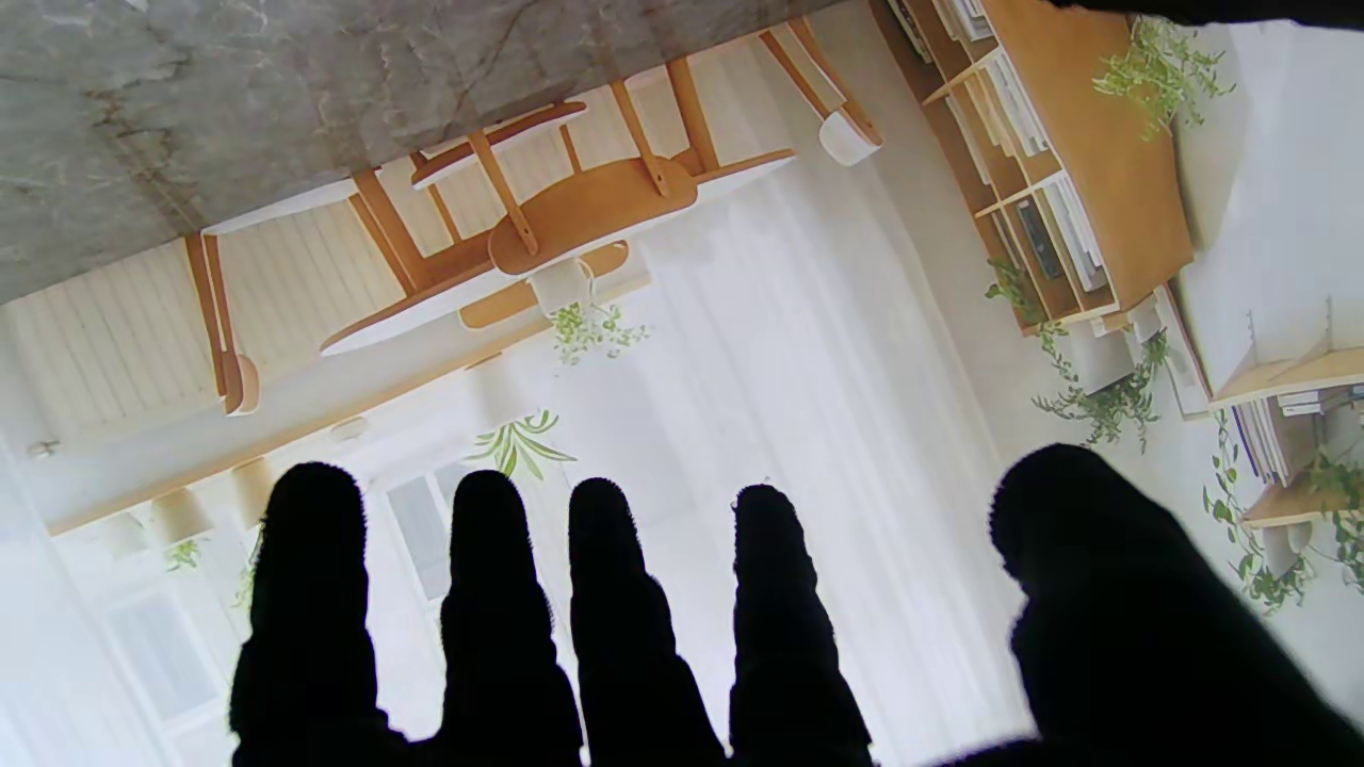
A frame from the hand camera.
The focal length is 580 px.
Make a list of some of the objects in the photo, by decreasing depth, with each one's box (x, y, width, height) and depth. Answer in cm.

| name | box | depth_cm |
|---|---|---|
| wooden bookshelf | [1245, 474, 113, 54] | 64.3 |
| green potted plant | [1093, 16, 142, 125] | 57.0 |
| wooden bookshelf | [868, 0, 324, 324] | 54.9 |
| book | [1018, 199, 45, 80] | 52.2 |
| white curtain | [517, 147, 511, 618] | 48.1 |
| green potted plant | [551, 301, 98, 64] | 46.5 |
| green potted plant | [467, 410, 110, 70] | 46.1 |

